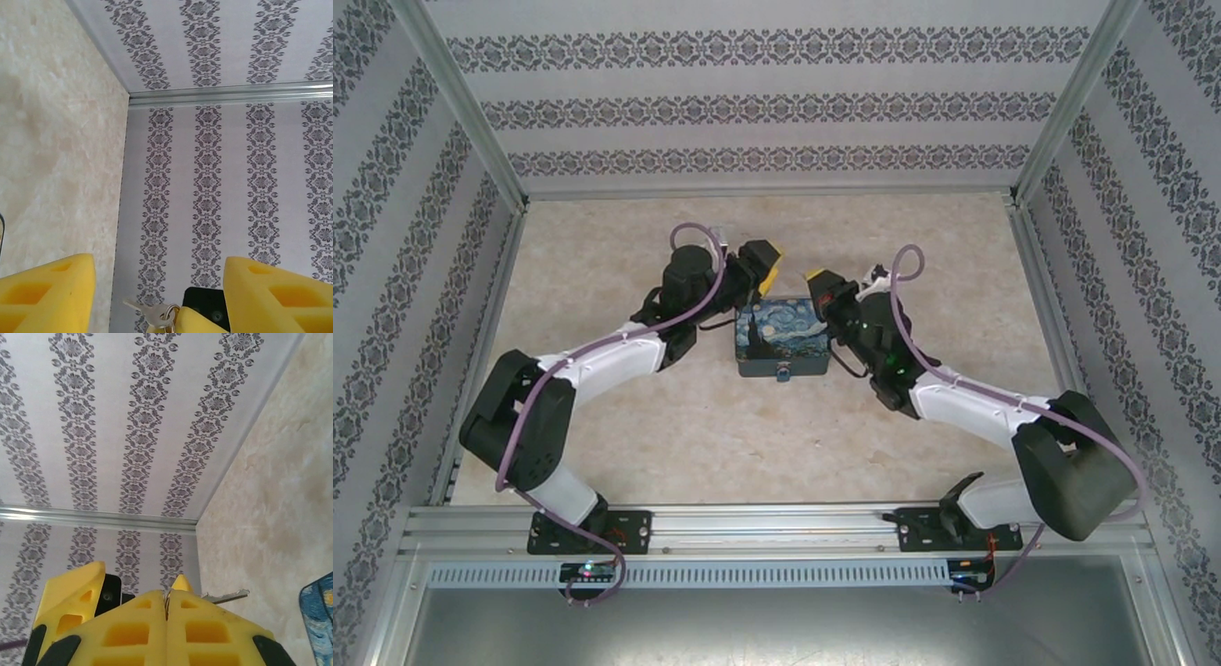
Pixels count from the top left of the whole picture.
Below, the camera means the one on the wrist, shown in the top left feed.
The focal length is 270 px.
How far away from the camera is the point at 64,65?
42.4 centimetres

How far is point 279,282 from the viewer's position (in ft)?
0.238

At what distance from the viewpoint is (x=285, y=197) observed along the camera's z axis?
2.180 ft

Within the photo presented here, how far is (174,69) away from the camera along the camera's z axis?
2.209 feet

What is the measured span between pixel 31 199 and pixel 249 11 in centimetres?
47.8

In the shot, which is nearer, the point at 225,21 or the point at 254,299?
the point at 254,299

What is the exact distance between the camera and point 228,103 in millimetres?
749

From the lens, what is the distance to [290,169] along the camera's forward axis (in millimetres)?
678

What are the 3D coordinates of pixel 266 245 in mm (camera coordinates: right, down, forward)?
(235, 188, 647)

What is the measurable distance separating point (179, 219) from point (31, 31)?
51.6cm

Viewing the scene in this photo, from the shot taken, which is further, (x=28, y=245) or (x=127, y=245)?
(x=127, y=245)

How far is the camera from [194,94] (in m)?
0.756

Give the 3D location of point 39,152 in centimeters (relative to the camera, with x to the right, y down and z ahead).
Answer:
(-17.3, -1.9, 36.6)

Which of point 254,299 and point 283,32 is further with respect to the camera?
point 283,32

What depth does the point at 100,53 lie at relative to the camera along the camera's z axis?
56.3 cm

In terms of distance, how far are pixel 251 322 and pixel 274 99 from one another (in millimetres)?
734

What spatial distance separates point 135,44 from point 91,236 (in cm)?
40.9
